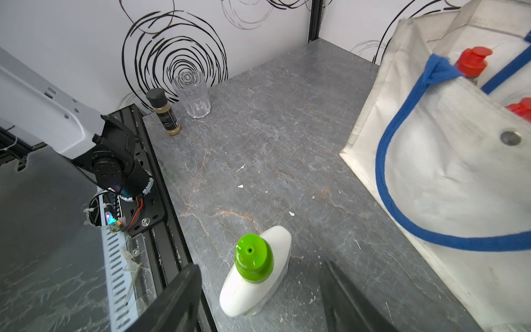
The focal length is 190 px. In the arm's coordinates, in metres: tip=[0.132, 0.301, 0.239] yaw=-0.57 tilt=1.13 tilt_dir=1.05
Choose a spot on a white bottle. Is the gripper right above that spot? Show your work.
White bottle: at (259, 287)
Spot straight below the gripper: (270, 292)
Error right in the image ~ -0.009 m
Error up in the image ~ 0.001 m
Image right, in the arm's axes = (cos(yaw), sin(yaw)) = (cos(-0.57), sin(-0.57)) = (0.842, -0.540)
Image up, in the arm's axes = (-sin(yaw), cos(yaw)) = (0.540, 0.842)
Move = error right * image right + error up * image up = -0.009 * (0.842, -0.540) + 0.001 * (0.540, 0.842) = (-0.007, 0.006) m
Target = tip + move = (0.132, 0.301) + (-0.007, 0.006) = (0.125, 0.307) m
Length of the move = sqrt((-0.007)**2 + 0.006**2) = 0.009 m
Lined up (within 0.02 m)? 0.009 < 0.02, so yes
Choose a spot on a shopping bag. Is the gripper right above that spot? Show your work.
Shopping bag: at (445, 178)
Spot straight below the gripper: (270, 292)
Error right in the image ~ 0.201 m
Error up in the image ~ 0.102 m
Image right, in the arm's axes = (cos(yaw), sin(yaw)) = (cos(-0.57), sin(-0.57)) = (0.842, -0.540)
Image up, in the arm's axes = (-sin(yaw), cos(yaw)) = (0.540, 0.842)
Move = error right * image right + error up * image up = 0.201 * (0.842, -0.540) + 0.102 * (0.540, 0.842) = (0.224, -0.023) m
Target = tip + move = (0.132, 0.301) + (0.224, -0.023) = (0.356, 0.278) m
Length of the move = sqrt(0.224**2 + (-0.023)**2) = 0.225 m
Lined up (within 0.02 m)? 0.225 >= 0.02, so no
